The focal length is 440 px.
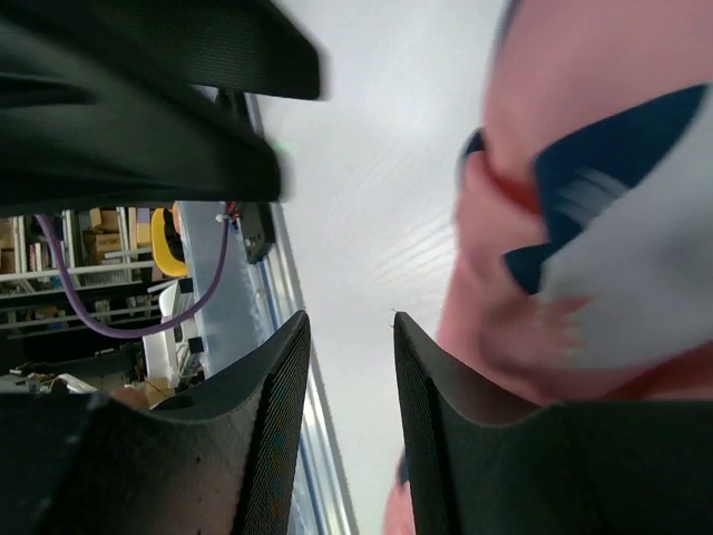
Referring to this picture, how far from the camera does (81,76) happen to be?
0.062m

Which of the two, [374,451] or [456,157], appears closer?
[456,157]

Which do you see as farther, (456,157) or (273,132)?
(273,132)

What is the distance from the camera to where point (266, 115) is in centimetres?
36.7

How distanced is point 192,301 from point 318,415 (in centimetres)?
57.0

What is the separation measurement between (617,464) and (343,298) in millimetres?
248

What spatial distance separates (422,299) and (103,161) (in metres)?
0.152

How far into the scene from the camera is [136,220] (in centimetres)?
305.2

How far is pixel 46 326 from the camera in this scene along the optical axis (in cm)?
348.5

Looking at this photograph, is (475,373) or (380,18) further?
(380,18)

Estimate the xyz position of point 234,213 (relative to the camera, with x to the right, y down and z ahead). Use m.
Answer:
(-0.132, -0.057, 0.464)

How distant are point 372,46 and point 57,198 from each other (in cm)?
17.8

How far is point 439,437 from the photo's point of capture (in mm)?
66

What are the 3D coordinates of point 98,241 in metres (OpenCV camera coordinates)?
(-1.832, -0.182, 3.053)

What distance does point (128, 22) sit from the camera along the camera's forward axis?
9.4cm

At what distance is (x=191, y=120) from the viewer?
0.224 feet

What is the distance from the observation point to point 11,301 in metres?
3.011

